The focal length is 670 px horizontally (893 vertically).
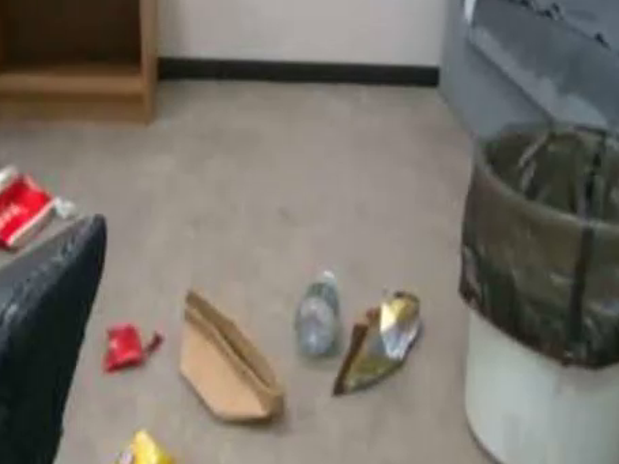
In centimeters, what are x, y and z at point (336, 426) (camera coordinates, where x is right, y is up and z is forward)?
(3.3, -17.9, 81.8)

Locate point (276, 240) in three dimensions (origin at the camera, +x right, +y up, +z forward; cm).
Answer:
(-5.7, -1.1, 117.7)

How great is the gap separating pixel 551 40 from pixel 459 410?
22.85 inches

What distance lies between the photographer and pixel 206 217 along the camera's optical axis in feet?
4.040

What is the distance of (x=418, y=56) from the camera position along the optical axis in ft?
6.468

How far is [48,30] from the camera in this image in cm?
170.7

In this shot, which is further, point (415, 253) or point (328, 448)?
point (415, 253)

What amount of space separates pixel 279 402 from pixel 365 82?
128.2cm

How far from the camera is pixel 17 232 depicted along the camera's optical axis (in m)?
1.096

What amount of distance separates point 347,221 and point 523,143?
46.9cm

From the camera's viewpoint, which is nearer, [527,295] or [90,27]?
[527,295]

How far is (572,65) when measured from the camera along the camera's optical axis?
1100 mm

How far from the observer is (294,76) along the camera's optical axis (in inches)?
75.84

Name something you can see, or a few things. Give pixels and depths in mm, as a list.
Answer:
- trash can [565,308]: 669 mm

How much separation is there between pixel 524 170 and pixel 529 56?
471mm

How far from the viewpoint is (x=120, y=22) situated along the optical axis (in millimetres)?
1724

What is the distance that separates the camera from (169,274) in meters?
1.063

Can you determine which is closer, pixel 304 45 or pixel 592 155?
pixel 592 155
